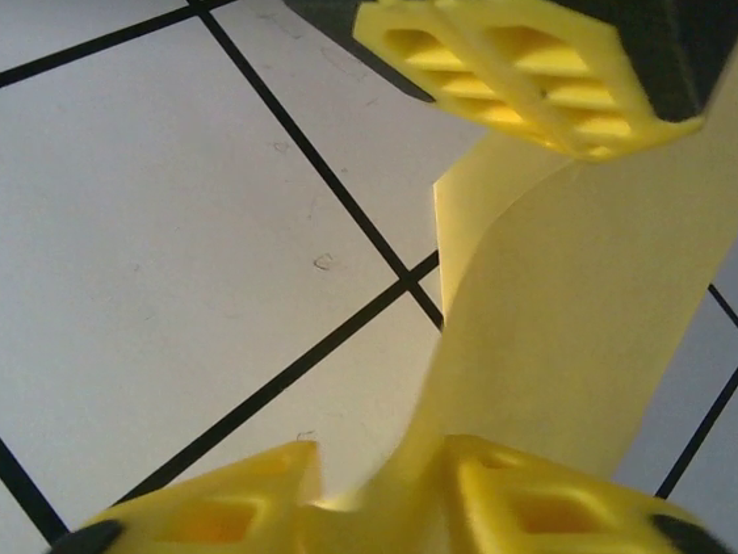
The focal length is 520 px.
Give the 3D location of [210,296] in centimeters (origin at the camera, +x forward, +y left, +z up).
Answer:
(12.8, 3.9, -0.5)

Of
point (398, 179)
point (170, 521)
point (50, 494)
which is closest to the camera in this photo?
point (170, 521)

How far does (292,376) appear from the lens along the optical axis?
5.08 inches

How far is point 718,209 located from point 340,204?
0.504 ft

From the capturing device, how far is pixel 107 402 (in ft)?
0.372

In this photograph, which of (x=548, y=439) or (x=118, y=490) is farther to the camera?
(x=548, y=439)

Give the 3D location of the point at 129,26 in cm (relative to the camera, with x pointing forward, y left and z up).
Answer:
(14.0, 6.5, 6.8)

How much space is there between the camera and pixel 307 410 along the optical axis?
128 mm

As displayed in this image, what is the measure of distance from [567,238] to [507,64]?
109 millimetres

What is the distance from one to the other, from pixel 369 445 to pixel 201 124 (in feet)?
0.314

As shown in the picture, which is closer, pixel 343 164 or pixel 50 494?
pixel 50 494

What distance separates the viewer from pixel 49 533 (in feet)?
0.340

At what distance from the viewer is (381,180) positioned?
15.4 centimetres

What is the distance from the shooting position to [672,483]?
16.0cm

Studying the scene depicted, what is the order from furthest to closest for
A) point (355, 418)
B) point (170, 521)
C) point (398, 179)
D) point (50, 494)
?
point (398, 179) → point (355, 418) → point (50, 494) → point (170, 521)

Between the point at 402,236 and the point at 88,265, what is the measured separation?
0.082m

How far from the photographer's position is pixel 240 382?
4.90 inches

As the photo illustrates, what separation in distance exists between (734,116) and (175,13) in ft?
0.733

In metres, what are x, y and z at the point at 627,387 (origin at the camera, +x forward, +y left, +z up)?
(0.161, -0.080, -0.035)

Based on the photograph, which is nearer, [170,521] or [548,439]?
[170,521]

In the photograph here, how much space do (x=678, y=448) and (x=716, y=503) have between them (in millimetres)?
21

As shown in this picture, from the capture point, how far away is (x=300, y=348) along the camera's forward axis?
0.432 feet

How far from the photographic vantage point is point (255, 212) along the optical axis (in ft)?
0.452
